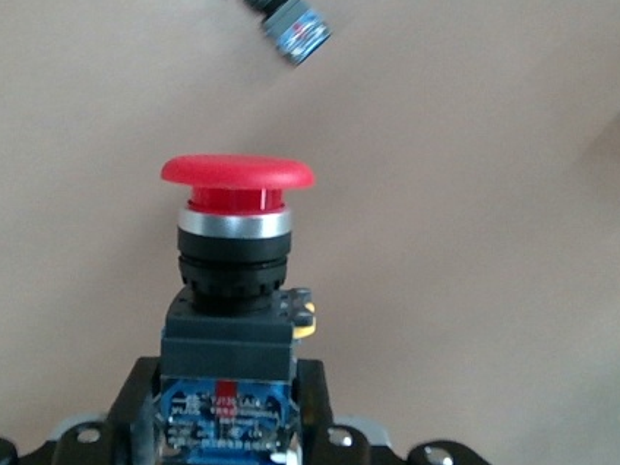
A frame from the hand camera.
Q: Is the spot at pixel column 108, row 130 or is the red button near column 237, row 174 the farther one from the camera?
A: The spot at pixel column 108, row 130.
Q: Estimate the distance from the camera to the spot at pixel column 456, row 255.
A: Maybe 0.506 metres.
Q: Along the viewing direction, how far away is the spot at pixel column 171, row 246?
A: 0.462 metres.
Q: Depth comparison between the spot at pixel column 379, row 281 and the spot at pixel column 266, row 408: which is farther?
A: The spot at pixel column 379, row 281 is further away.
